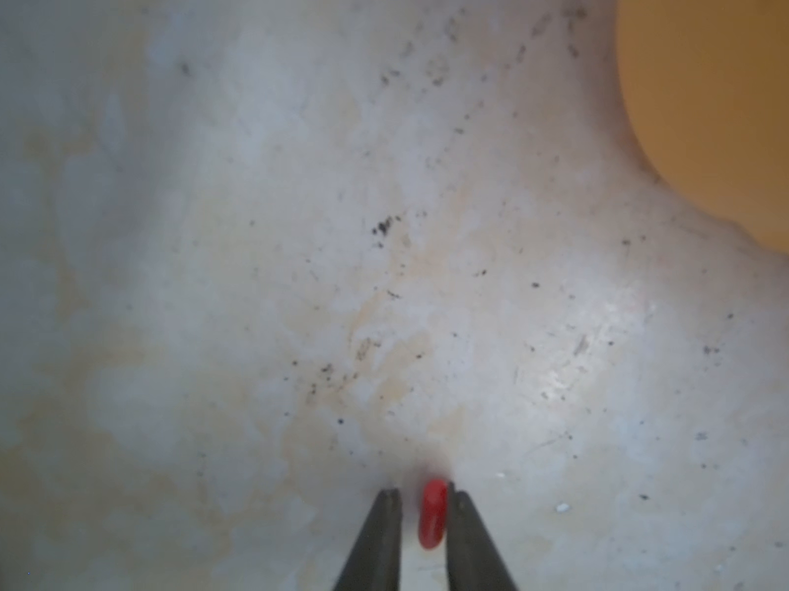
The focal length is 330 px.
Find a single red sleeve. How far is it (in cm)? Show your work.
Position in the image: (433, 511)
Opposite edges: (430, 549), (436, 478)
Apparent size = √((436 - 430)² + (549 - 478)²) = 71 px
Real size ≈ 2.0 cm
Depth = focal length × real size / apparent size = 330 × 2.0 / 71 = 9.3 cm
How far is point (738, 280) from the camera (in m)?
0.086
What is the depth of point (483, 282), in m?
0.082
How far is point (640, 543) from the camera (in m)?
0.108
